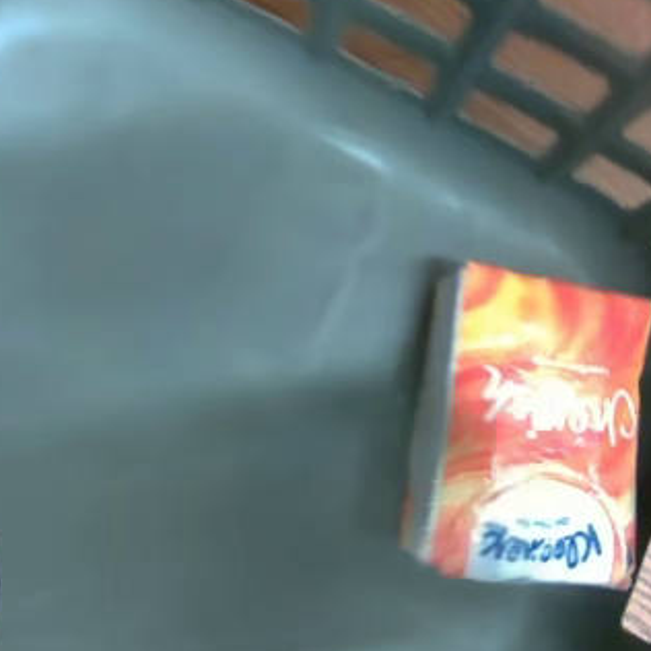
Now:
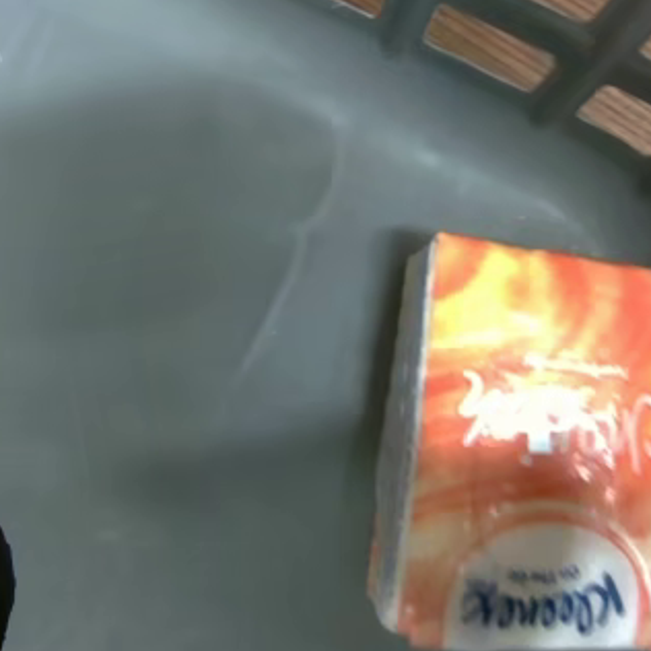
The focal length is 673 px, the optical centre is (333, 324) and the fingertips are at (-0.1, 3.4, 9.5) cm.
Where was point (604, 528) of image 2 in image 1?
[589, 488]
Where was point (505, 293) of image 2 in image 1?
[518, 308]
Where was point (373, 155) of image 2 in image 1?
[411, 199]
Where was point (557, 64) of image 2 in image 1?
[558, 138]
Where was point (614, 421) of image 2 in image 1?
[597, 407]
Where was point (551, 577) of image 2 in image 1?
[548, 524]
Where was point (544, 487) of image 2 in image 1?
[545, 455]
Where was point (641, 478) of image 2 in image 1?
[616, 452]
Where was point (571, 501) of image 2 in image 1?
[565, 467]
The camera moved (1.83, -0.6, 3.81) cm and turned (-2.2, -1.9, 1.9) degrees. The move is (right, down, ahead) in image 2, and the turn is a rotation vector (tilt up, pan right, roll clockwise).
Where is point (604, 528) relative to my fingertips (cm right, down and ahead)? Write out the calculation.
Match in image 1: (589, 488)
Lens distortion: small
Corrected for the turn = (589, 488) rotated by (2.2, 1.9, -1.9) degrees = (618, 454)
Disparity in y = 454 - 528 = -74 px
Pixels from centre = 454 - 324 = 130 px
Depth = (focal length * move down - pixels from centre * move ahead) / disparity = (673 * (-0.6) - 130 * 3.81) / (-74) = (-403.8 - 495.3) / (-74) = -899.1 / (-74) = 12.2 cm
Right of the camera = (x - centre x) * depth / focal length = (604 - 333) * 12.2 / 673 = 4.9 cm
Down from the camera = (y - centre y) * depth / focal length = (528 - 324) * 12.2 / 673 = 3.7 cm
Offset = (right, down, depth) - fingertips = (4.9, 3.7, 12.2) - (-0.1, 3.4, 9.5) = (5.0, 0.3, 2.7) cm
Between the fingers? no
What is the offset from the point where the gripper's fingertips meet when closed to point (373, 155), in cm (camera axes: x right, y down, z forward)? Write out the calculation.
Match in image 1: (411, 199)
Lens distortion: small
Corrected for the turn = (411, 199) rotated by (2.2, 1.9, -1.9) degrees = (430, 169)
Disparity in x = 430 - 373 = 57 px
Pixels from centre = 430 - 333 = 97 px
Depth = (focal length * move right - pixels from centre * move ahead) / disparity = (673 * 1.83 - 97 * 3.81) / 57 = (1231.59 - 369.57) / 57 = 862.02 / 57 = 15.1 cm
Right of the camera = (x - centre x) * depth / focal length = (373 - 333) * 15.1 / 673 = 0.9 cm
Down from the camera = (y - centre y) * depth / focal length = (155 - 324) * 15.1 / 673 = -3.8 cm
Offset = (right, down, depth) - fingertips = (0.9, -3.8, 15.1) - (-0.1, 3.4, 9.5) = (1.0, -7.2, 5.6) cm
Between the fingers? no
